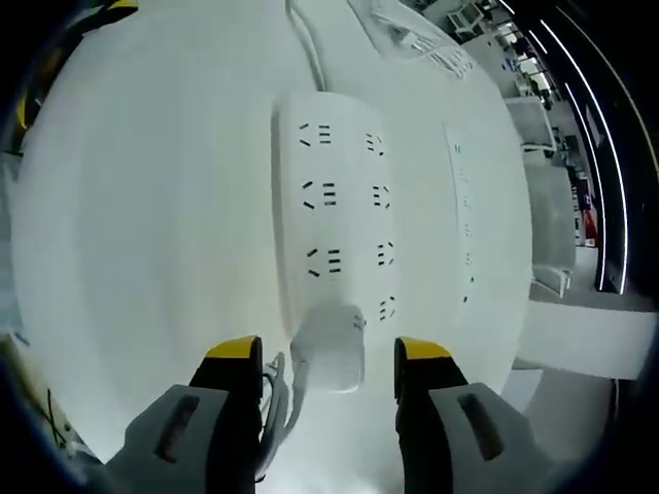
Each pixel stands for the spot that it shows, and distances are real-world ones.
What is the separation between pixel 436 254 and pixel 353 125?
0.169 metres

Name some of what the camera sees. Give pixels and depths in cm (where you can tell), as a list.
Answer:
- white desk (134,206)
- white power strip (335,206): 14.1 cm
- long narrow white bar (463,206): 26.2 cm
- white charger (330,348)

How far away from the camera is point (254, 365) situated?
77mm

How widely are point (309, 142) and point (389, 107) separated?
135 millimetres

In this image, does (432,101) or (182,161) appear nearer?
(182,161)

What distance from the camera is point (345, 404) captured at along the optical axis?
0.183 m

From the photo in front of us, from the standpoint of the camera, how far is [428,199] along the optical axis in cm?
22.5

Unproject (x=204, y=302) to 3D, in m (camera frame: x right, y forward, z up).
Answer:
(-0.087, 0.132, -0.039)

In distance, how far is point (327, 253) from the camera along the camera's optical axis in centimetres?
14.1

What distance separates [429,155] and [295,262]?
0.207 metres

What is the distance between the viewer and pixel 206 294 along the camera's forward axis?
13.3 centimetres

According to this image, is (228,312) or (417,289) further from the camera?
(417,289)

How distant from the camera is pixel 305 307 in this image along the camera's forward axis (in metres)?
0.144

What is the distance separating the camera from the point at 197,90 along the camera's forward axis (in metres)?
0.119

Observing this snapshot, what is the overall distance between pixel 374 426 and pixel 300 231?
10.30 inches

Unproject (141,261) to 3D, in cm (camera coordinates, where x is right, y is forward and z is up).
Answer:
(-13.0, 11.1, -1.1)

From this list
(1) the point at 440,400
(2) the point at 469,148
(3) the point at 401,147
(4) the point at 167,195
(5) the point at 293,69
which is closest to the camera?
(1) the point at 440,400

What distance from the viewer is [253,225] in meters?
0.147
